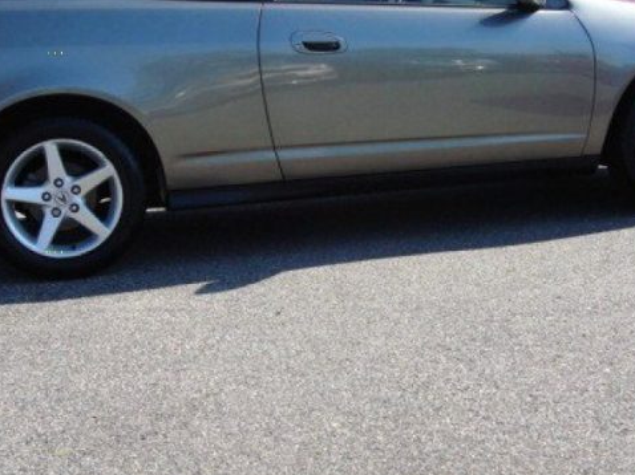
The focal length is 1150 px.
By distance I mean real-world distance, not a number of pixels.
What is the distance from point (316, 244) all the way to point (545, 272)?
4.21 feet

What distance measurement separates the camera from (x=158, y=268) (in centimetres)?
540

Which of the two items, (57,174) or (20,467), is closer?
(20,467)

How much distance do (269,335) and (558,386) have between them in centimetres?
114

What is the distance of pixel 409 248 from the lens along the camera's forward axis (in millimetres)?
5490

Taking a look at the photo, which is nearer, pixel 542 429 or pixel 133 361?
pixel 542 429

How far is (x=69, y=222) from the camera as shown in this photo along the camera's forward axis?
5.23 m

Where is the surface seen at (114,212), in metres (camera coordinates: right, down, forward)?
(-0.92, -0.11, 5.20)

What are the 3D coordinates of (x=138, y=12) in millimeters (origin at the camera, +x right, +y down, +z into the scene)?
(-818, -1031, 5229)

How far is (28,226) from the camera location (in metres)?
5.25

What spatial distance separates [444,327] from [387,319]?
0.80ft

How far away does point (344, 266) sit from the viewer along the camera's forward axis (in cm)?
524

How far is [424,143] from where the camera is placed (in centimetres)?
551

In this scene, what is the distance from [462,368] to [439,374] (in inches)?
3.9

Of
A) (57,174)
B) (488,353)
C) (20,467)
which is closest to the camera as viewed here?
(20,467)

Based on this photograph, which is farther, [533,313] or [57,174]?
[57,174]

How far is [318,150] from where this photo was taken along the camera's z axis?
5393 millimetres

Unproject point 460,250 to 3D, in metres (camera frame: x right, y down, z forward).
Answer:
(0.67, 0.06, 5.40)

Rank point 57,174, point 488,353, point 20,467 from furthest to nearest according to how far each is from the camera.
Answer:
point 57,174 > point 488,353 > point 20,467

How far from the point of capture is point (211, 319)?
177 inches

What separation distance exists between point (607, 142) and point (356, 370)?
2635 millimetres

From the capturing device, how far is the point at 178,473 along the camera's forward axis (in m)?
3.11

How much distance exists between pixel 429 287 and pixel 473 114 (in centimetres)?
114
